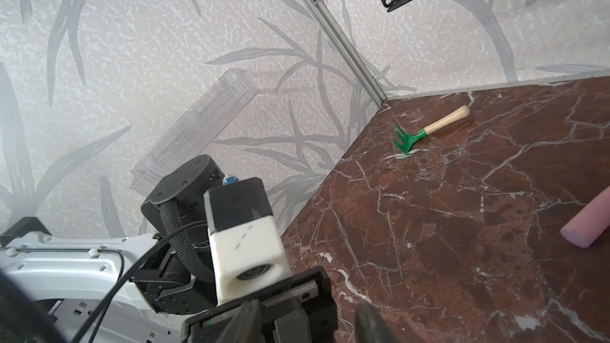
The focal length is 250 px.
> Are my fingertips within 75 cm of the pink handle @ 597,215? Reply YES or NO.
YES
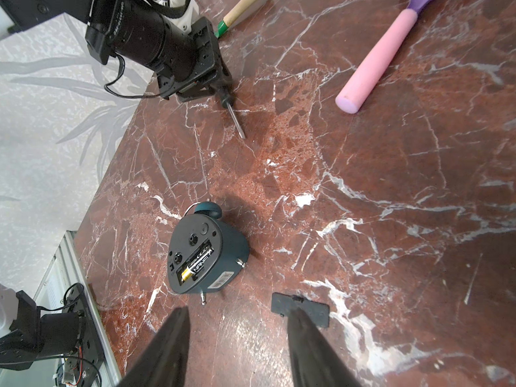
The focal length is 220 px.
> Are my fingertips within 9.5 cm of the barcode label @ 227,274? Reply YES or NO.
NO
